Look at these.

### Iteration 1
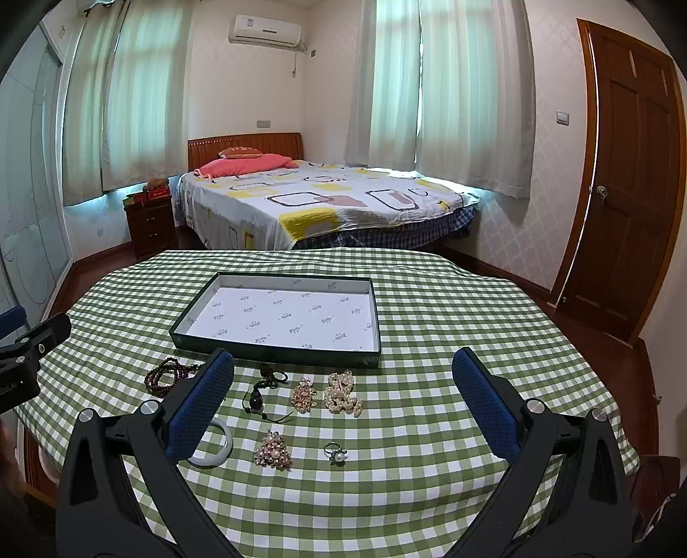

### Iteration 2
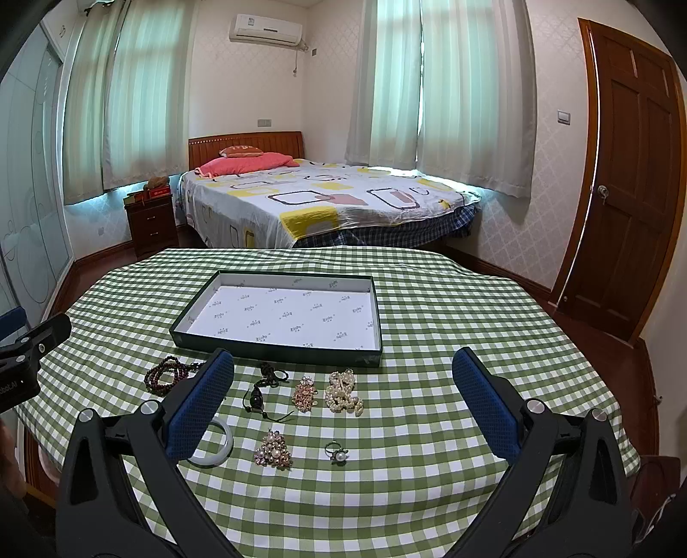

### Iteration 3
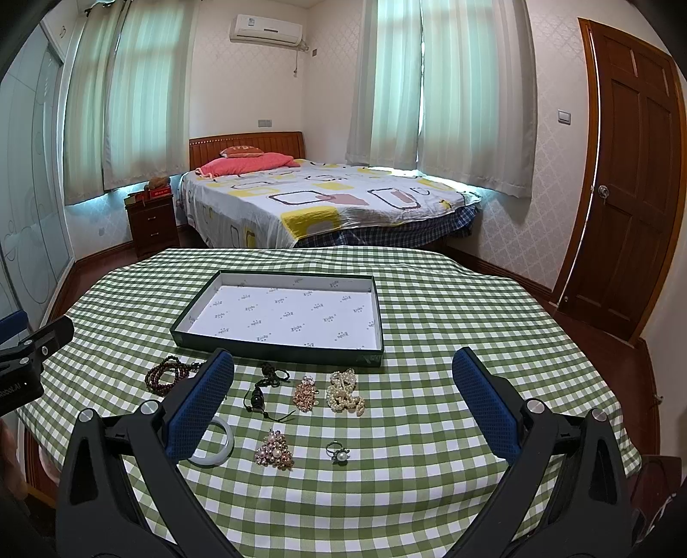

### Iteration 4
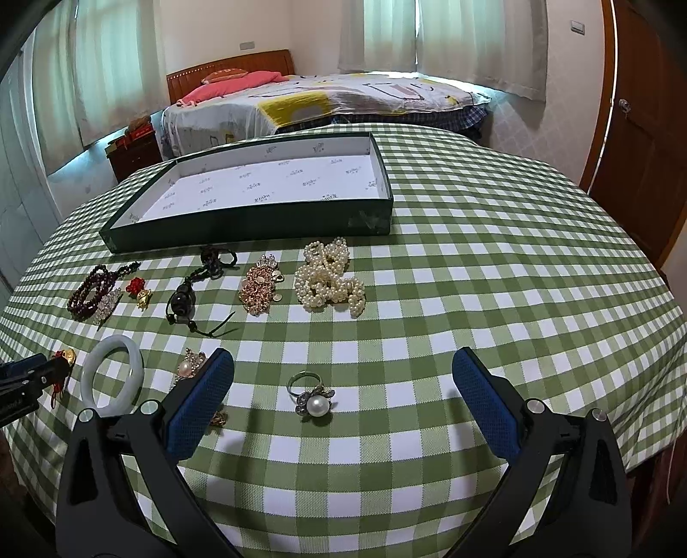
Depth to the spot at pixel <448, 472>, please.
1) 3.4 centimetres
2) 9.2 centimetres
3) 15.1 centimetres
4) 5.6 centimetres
2) 9.2 centimetres
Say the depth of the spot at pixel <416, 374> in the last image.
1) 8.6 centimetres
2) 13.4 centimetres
2) 13.4 centimetres
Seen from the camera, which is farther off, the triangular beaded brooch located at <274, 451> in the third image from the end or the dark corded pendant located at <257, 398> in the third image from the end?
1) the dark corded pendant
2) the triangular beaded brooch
1) the dark corded pendant
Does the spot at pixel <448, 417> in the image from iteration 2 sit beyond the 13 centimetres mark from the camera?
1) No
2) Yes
2) Yes
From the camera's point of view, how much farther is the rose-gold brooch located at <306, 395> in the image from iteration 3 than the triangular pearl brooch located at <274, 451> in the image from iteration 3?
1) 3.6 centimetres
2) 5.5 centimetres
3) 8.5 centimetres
3) 8.5 centimetres
